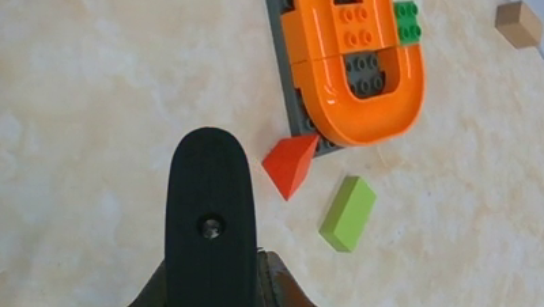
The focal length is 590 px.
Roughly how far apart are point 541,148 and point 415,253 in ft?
0.89

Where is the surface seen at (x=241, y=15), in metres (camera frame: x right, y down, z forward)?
(-0.021, -0.086, 0.376)

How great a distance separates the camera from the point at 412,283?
0.49 metres

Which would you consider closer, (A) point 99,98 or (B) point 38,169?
(B) point 38,169

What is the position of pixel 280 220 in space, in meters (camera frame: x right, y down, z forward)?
(0.005, 0.045, 0.389)

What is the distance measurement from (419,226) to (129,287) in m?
0.28

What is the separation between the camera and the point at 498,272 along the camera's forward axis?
593mm

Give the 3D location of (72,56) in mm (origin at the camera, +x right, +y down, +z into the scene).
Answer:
(-102, -49, 294)

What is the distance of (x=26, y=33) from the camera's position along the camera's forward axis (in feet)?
0.91

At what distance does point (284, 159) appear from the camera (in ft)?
1.22

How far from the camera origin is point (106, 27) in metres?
0.31

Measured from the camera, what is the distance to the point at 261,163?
380 mm

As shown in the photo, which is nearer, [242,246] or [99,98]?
[242,246]

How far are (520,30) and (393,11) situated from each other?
233 mm

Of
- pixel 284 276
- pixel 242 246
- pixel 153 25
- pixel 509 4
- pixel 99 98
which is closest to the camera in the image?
pixel 242 246

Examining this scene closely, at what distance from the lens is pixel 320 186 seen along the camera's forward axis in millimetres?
418

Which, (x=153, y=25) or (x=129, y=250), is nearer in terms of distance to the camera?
(x=129, y=250)

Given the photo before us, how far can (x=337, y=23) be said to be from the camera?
395 millimetres

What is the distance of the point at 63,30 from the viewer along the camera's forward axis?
11.47 inches

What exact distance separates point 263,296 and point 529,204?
59.7cm

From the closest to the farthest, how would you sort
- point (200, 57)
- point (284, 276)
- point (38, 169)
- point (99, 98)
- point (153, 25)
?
point (284, 276)
point (38, 169)
point (99, 98)
point (153, 25)
point (200, 57)

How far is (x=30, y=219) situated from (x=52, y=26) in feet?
0.32

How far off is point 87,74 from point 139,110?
35mm
